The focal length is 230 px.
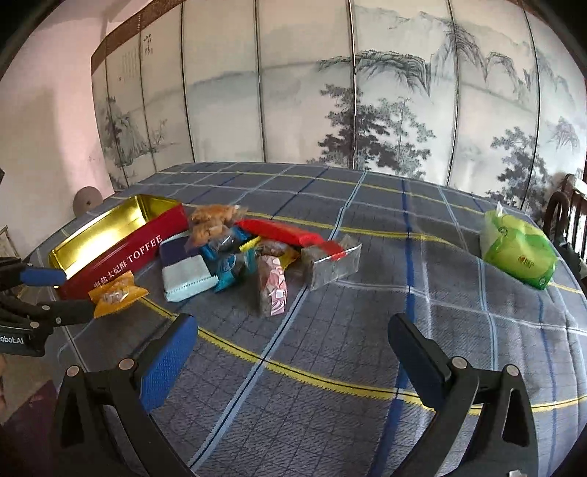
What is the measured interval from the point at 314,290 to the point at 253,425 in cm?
14.2

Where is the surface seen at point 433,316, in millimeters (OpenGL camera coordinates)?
(137, -66, -183)

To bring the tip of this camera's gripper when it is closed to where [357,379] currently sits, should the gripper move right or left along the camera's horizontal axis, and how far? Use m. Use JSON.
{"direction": "right", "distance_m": 0.047}

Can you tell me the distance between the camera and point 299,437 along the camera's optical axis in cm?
11.1

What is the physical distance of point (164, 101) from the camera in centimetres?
111.8

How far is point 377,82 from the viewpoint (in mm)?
743

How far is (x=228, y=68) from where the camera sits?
0.917 m

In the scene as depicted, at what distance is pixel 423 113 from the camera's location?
0.759m

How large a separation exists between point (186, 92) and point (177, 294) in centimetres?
142.0

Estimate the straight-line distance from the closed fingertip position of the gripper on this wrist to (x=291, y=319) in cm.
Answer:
7.3

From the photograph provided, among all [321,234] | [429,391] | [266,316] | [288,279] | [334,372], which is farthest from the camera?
[321,234]

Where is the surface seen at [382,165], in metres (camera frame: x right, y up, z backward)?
(0.423, 0.394, -0.963)

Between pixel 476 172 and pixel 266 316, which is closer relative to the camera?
pixel 266 316

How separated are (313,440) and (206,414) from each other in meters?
0.077

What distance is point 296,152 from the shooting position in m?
1.103

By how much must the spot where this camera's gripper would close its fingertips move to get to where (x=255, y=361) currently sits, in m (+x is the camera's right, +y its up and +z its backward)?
(-0.031, -0.052, -0.033)

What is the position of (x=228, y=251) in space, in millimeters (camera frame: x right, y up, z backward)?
(-80, -3, -273)

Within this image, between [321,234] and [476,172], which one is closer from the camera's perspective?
[321,234]

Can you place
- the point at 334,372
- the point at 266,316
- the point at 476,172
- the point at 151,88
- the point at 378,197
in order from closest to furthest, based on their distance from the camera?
1. the point at 334,372
2. the point at 266,316
3. the point at 378,197
4. the point at 476,172
5. the point at 151,88

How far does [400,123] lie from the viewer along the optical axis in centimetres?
82.5

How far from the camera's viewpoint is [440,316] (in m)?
0.182

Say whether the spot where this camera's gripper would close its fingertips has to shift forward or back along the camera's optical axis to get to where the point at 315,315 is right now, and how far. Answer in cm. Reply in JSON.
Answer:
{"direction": "forward", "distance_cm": 7.1}

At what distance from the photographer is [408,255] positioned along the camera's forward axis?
261 mm

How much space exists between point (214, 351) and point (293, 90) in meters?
1.137

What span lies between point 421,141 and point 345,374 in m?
1.068

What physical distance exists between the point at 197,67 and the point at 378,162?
1190mm
